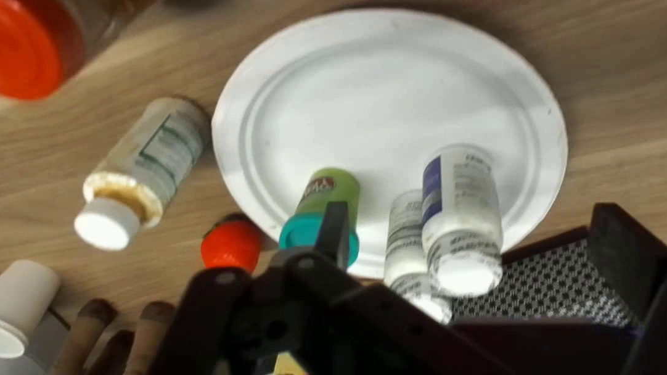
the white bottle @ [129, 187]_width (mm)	41
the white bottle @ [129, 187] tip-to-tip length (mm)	100
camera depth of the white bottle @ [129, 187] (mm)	233
